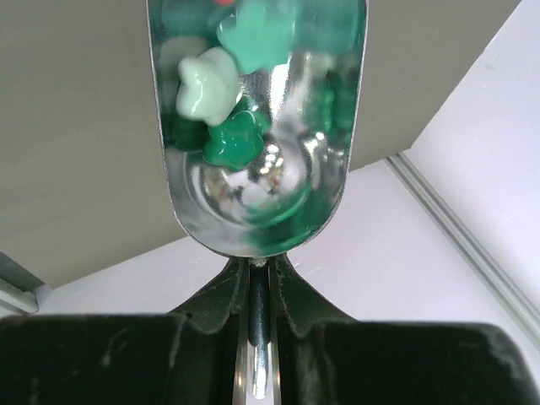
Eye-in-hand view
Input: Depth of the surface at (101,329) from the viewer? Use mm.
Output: 33
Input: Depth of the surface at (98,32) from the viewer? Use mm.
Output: 224
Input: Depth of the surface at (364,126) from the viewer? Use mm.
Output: 528
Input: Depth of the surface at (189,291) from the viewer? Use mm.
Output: 527
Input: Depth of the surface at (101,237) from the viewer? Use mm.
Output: 427
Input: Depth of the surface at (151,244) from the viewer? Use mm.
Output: 511
